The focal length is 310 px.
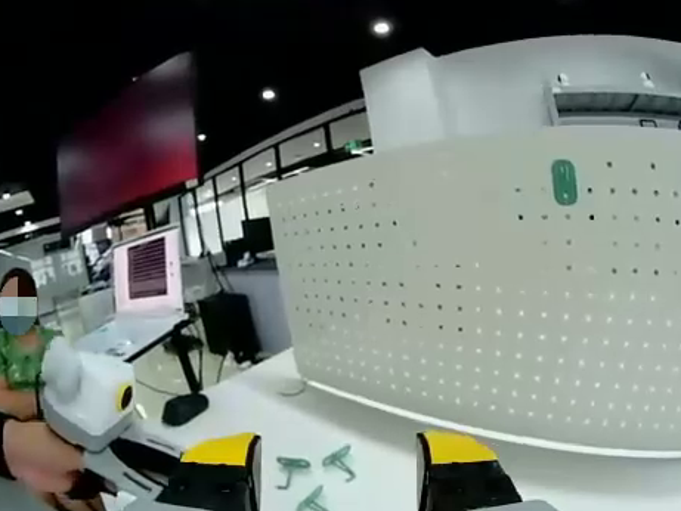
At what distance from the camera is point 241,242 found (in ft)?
9.55

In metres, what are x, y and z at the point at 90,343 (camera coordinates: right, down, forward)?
(-0.659, 0.209, 0.604)

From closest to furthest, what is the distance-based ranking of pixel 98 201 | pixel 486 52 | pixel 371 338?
1. pixel 371 338
2. pixel 98 201
3. pixel 486 52

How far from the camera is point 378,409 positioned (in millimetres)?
442

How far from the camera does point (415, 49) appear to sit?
241.7cm

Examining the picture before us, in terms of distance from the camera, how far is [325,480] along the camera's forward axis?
0.30 m

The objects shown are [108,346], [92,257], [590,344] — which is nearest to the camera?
[590,344]

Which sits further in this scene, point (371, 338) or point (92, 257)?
point (92, 257)

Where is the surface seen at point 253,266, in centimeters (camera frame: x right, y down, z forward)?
(-75.6, 8.8, 264.5)

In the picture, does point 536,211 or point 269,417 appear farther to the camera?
point 269,417

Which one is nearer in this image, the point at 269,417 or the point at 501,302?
the point at 501,302

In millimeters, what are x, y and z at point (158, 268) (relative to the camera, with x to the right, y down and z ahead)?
(-491, 23, 745)

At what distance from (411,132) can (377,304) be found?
8.164 feet

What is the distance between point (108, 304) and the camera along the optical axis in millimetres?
3156

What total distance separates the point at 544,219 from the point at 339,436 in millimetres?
380

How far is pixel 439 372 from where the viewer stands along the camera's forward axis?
1.215 ft

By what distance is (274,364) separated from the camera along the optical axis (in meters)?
0.66

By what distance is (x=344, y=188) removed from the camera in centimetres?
41.8

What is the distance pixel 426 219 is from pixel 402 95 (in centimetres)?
263.7

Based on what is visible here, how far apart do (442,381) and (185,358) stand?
792 millimetres

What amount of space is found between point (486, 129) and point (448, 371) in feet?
8.57

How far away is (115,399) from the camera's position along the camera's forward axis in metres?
0.17

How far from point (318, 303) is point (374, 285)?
117mm
